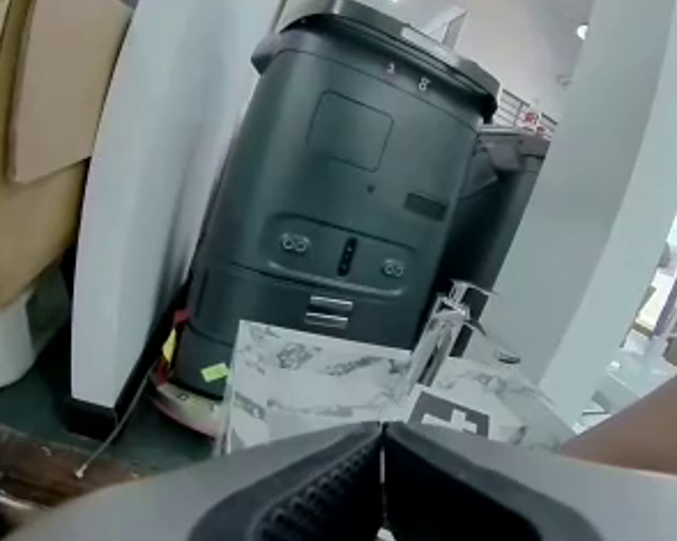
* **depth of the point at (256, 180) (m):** 0.68
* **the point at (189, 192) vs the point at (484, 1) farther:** point at (484, 1)
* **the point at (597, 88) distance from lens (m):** 0.55
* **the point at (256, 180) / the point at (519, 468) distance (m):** 0.68
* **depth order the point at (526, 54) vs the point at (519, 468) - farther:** point at (526, 54)
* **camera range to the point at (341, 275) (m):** 0.75
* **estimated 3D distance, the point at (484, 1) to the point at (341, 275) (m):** 5.43
